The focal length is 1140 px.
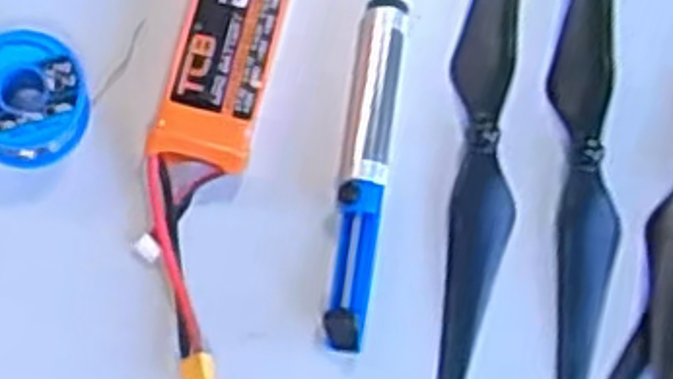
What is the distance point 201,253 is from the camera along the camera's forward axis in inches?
19.85

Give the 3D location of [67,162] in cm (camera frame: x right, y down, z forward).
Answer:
(-12.0, -1.2, 50.5)

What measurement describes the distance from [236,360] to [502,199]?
0.141 m

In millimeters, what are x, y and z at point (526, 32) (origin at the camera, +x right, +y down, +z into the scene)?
(88, -73, 546)

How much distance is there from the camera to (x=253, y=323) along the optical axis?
0.500m

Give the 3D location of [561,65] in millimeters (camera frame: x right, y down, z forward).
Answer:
(103, -57, 542)

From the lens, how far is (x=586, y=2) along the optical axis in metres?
0.551

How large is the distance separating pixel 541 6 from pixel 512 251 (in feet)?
0.389

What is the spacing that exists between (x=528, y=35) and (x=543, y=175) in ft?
0.221

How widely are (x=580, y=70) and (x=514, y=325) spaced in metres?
0.123

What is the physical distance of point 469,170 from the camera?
1.729 feet

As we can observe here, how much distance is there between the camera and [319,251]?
1.675 feet

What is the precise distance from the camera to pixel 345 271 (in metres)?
0.505

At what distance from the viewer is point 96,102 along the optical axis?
1.692ft

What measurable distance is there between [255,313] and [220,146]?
7.5cm

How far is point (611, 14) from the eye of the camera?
54.5 centimetres

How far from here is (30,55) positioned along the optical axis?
491mm
